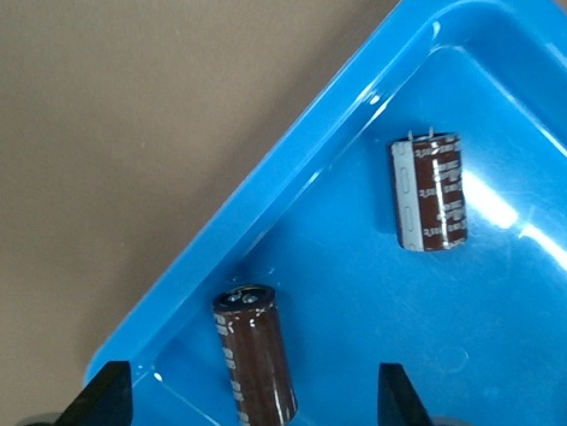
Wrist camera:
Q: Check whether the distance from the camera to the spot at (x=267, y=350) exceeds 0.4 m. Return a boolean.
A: false
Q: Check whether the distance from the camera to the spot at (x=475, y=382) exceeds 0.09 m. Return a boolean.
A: true
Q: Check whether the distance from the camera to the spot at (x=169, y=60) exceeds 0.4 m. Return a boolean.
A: false
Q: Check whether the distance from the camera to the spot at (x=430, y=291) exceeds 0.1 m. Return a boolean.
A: true
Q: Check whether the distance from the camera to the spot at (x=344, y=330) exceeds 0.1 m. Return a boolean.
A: true
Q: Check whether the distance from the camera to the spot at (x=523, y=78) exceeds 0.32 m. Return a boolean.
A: false
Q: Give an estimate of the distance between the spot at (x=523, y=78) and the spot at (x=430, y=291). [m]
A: 0.10 m
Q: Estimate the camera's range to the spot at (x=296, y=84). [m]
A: 0.21 m
